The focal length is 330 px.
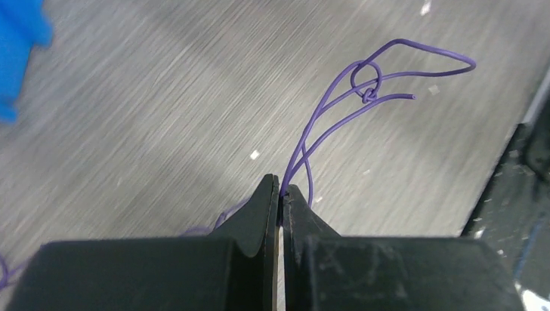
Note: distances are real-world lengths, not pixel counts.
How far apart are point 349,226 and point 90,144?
201mm

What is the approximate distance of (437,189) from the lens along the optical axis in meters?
0.289

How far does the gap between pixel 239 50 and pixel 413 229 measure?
21.0 centimetres

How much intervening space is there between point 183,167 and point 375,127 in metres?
0.163

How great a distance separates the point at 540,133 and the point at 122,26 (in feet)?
1.306

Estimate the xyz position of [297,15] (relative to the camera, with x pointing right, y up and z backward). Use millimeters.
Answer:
(19, 121, -277)

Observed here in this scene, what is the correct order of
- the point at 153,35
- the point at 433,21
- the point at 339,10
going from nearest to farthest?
1. the point at 153,35
2. the point at 339,10
3. the point at 433,21

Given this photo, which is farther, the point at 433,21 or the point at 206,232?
the point at 433,21

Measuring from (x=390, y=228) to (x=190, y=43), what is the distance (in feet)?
0.726

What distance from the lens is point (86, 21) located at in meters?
0.235

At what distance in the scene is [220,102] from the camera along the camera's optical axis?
0.826 feet

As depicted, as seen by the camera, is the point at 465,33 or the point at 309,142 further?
the point at 465,33

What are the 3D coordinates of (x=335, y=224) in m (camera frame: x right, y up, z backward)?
(0.049, -0.055, -0.261)

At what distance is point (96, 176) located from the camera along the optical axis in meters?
0.224

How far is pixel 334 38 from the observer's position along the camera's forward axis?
0.283 metres

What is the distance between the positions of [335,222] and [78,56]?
225 mm

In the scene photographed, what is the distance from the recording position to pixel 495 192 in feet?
1.001

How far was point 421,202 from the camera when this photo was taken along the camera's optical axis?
0.284 meters

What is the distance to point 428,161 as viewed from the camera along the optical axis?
0.955 feet

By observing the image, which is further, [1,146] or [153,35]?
[153,35]

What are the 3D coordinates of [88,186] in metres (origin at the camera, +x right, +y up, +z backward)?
(-0.125, -0.020, -0.222)

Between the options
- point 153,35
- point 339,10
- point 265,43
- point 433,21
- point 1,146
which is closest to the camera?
point 1,146

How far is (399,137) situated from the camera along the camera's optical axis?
0.287 metres
